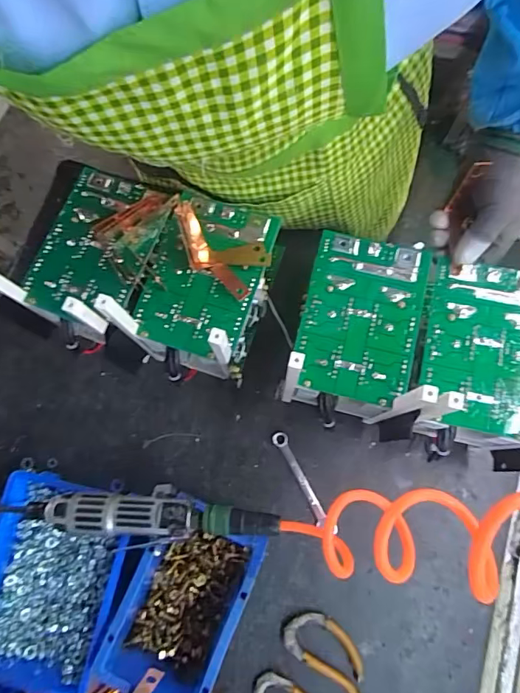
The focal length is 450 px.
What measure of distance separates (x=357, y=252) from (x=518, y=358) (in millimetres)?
184

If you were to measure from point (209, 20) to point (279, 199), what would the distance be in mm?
304

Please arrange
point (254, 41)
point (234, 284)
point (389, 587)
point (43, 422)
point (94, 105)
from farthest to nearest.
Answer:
point (43, 422), point (389, 587), point (234, 284), point (94, 105), point (254, 41)

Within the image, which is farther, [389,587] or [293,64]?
[389,587]

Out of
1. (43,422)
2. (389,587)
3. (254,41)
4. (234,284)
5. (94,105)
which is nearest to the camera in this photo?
(254,41)

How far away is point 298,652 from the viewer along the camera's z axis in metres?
0.486

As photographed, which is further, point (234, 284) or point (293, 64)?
point (234, 284)

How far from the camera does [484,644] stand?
49.2cm

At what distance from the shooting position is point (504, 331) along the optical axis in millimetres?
442

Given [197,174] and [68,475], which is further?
[68,475]

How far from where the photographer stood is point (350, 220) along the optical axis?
0.560m

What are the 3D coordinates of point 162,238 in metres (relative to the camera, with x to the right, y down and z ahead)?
(-0.103, -0.114, 0.467)

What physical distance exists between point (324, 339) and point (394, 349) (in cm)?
6.8

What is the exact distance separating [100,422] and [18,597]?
206 millimetres

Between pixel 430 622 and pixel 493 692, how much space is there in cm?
9.4

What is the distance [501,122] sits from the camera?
1.311 feet

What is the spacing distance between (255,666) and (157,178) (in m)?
0.610

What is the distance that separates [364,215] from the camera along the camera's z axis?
574 millimetres

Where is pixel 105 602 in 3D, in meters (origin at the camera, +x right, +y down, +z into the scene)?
(-0.156, 0.257, 0.448)

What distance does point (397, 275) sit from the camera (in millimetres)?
454

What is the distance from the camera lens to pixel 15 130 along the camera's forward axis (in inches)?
58.58

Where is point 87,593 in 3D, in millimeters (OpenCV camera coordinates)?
(-189, 271, 488)

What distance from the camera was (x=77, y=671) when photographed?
0.449 m
